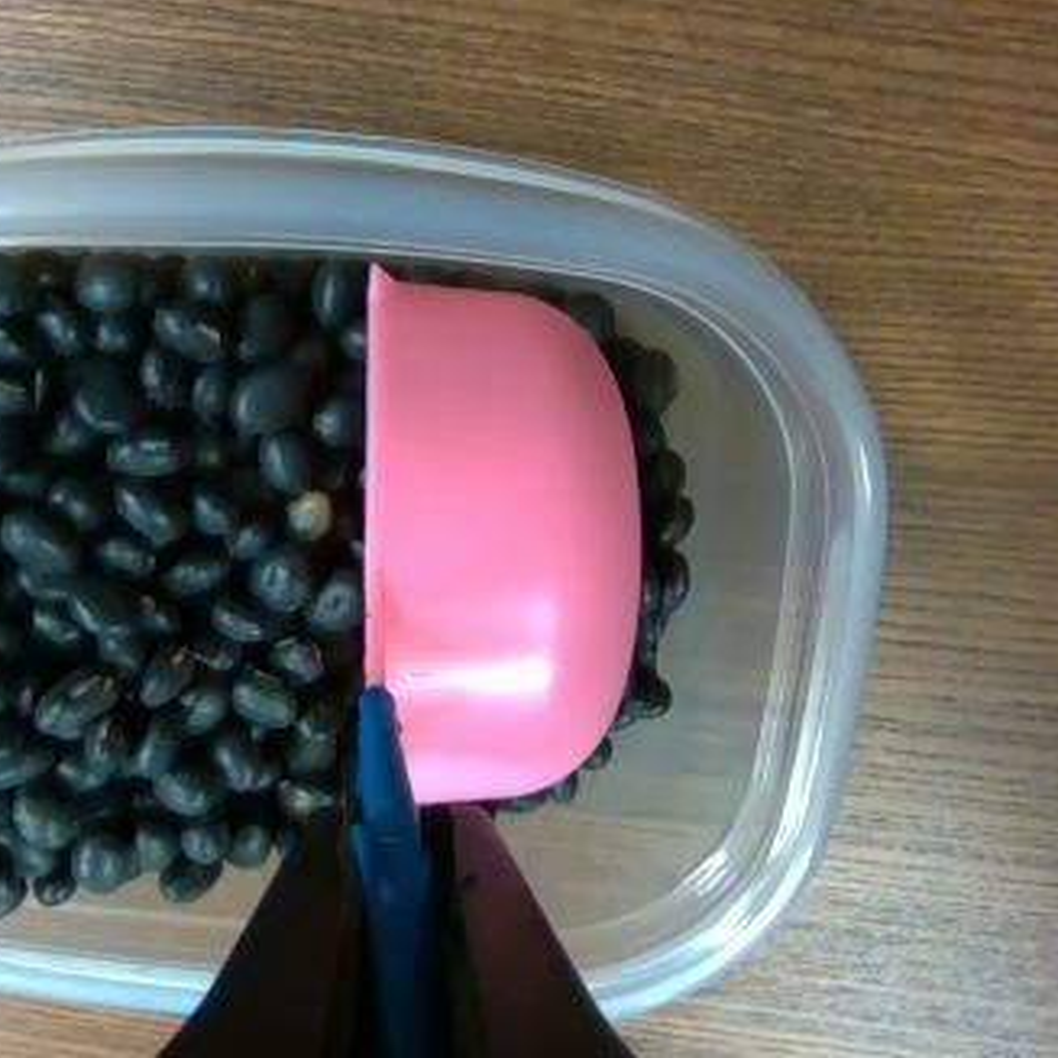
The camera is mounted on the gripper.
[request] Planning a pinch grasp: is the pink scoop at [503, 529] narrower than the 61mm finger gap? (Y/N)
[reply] Y
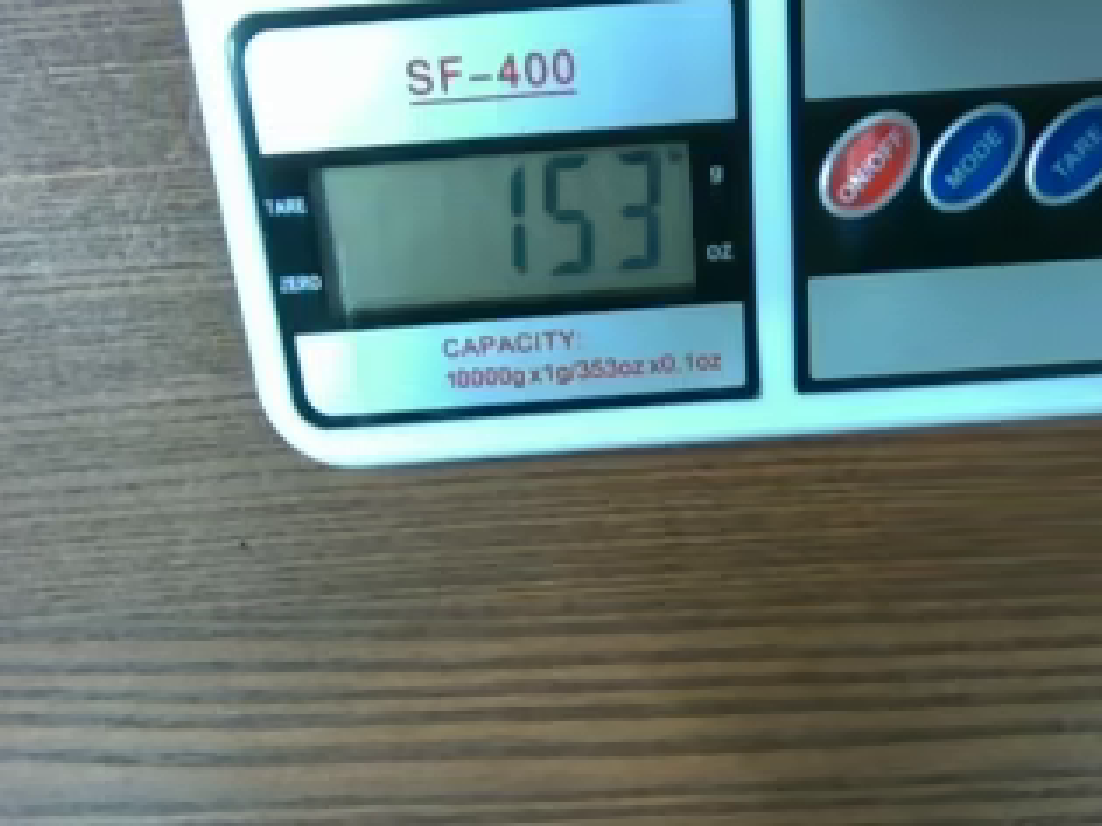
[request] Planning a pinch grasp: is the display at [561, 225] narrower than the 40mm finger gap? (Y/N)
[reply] Y
